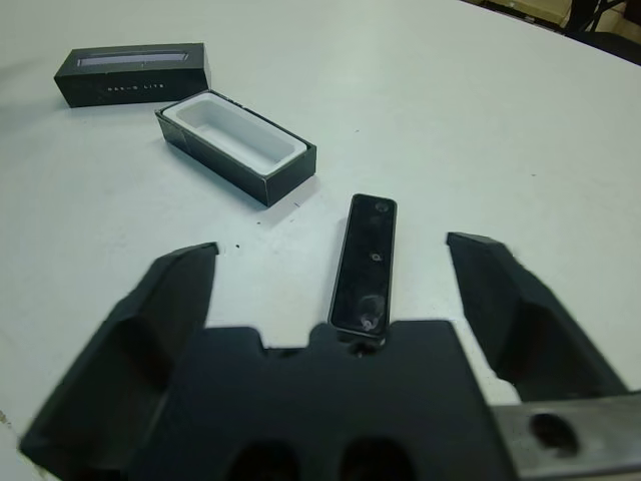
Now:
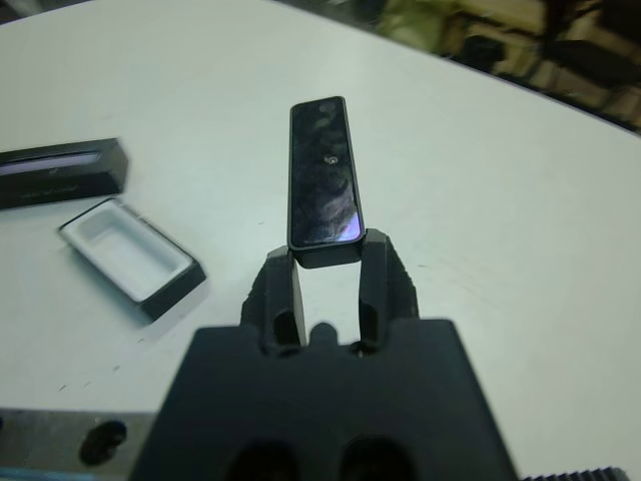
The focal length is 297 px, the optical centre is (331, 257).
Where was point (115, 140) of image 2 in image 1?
[201, 45]
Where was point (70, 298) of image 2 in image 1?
[173, 183]
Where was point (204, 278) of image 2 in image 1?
[314, 171]
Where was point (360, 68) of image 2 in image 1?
[424, 14]
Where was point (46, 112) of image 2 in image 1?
[112, 33]
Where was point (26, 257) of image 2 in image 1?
[116, 146]
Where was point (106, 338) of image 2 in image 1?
[221, 219]
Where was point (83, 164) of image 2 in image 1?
[173, 61]
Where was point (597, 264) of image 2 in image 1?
out of view
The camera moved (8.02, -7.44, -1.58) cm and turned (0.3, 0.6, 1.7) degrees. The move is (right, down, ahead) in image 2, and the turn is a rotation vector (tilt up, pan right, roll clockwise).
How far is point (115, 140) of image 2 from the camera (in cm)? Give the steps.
In image 1: (201, 45)
Lens distortion: small
With the camera's turn undone = (201, 45) rotated by (-0.3, -0.6, -1.7) degrees = (192, 50)
Shift in y = 50 - 140 = -90 px
Pixels from centre = 50 - 257 = -207 px
Depth = (focal length · move down - pixels from centre · move ahead) / shift = (297 · (-7.44) - (-207) · (-1.58)) / (-90) = (-2209.68 - 327.06) / (-90) = -2536.74 / (-90) = 28.2 cm
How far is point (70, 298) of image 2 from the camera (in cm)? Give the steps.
In image 1: (173, 183)
Lens distortion: small
With the camera's turn undone = (173, 183) rotated by (-0.3, -0.6, -1.7) degrees = (167, 189)
Shift in y = 189 - 298 = -109 px
Pixels from centre = 189 - 257 = -68 px
Depth = (focal length · move down - pixels from centre · move ahead) / shift = (297 · (-7.44) - (-68) · (-1.58)) / (-109) = (-2209.68 - 107.44) / (-109) = -2317.12 / (-109) = 21.3 cm
